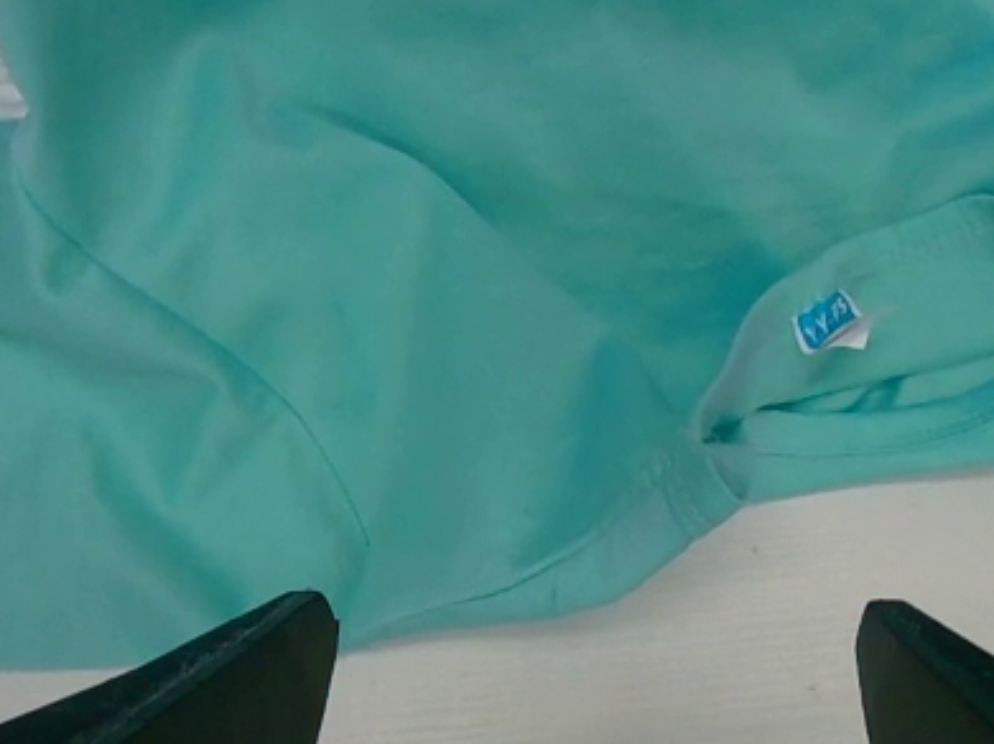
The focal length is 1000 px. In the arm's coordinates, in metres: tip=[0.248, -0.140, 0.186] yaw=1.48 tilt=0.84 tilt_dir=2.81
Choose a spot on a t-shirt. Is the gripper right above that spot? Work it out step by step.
T-shirt: at (536, 207)
Spot straight below the gripper: (494, 538)
Error right in the picture ~ 0.020 m
Error up in the picture ~ 0.095 m
Picture right, in the arm's axes = (cos(yaw), sin(yaw)) = (cos(1.48), sin(1.48)) = (0.091, 0.996)
Picture up, in the arm's axes = (-sin(yaw), cos(yaw)) = (-0.996, 0.091)
Move = error right * picture right + error up * picture up = 0.020 * (0.091, 0.996) + 0.095 * (-0.996, 0.091) = (-0.093, 0.029) m
New position = tip + move = (0.248, -0.140) + (-0.093, 0.029) = (0.155, -0.111) m
Length of the move = sqrt((-0.093)**2 + 0.029**2) = 0.097 m
Lined up (within 0.02 m)? 0.097 >= 0.02, so no
